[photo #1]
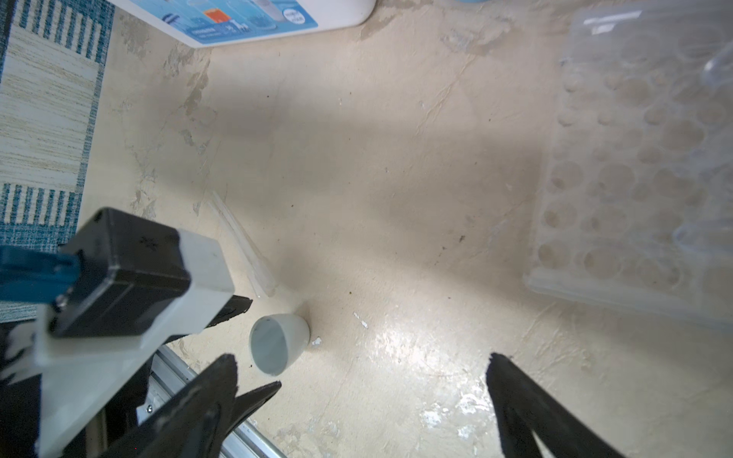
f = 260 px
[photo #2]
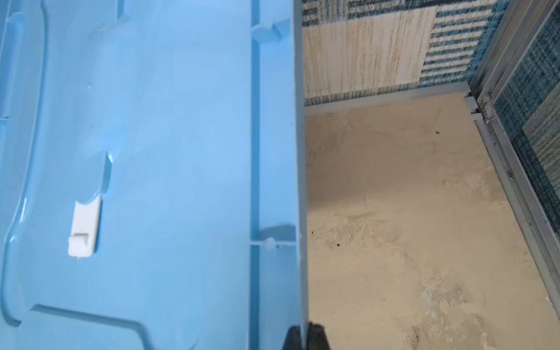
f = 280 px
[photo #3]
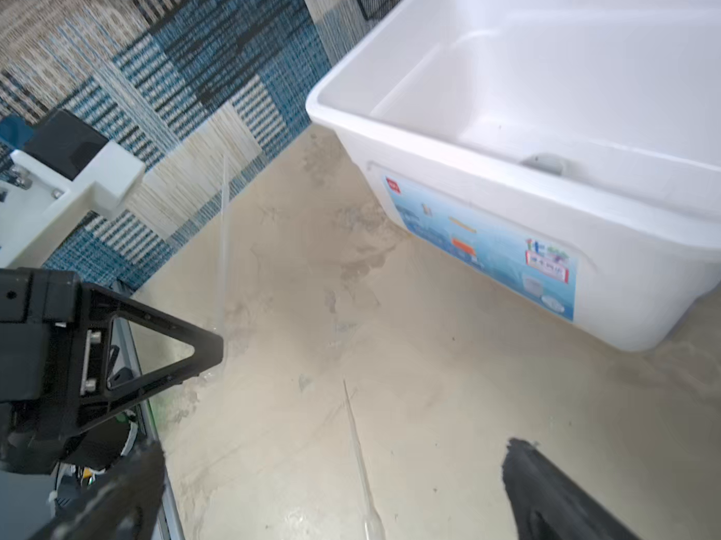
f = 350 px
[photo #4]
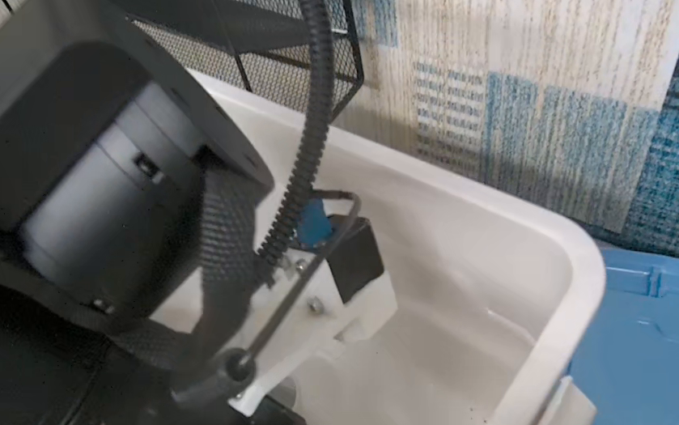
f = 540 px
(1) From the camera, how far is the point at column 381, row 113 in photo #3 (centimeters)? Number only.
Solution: 37.4
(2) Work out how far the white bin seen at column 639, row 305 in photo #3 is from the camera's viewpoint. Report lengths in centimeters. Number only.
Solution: 21.1
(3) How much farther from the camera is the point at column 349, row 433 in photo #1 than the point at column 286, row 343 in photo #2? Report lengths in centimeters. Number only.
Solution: 12.8
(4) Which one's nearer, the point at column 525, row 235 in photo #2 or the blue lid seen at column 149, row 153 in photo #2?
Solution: blue lid seen at column 149, row 153 in photo #2
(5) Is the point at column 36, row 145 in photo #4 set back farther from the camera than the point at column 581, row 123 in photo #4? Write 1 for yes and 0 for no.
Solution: 0
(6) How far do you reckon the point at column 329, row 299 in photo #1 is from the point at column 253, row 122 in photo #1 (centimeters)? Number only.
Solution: 20.1
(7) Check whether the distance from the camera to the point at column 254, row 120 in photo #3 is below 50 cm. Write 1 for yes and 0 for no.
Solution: 0
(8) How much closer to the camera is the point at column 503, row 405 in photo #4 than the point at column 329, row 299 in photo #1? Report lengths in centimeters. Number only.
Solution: 3.6
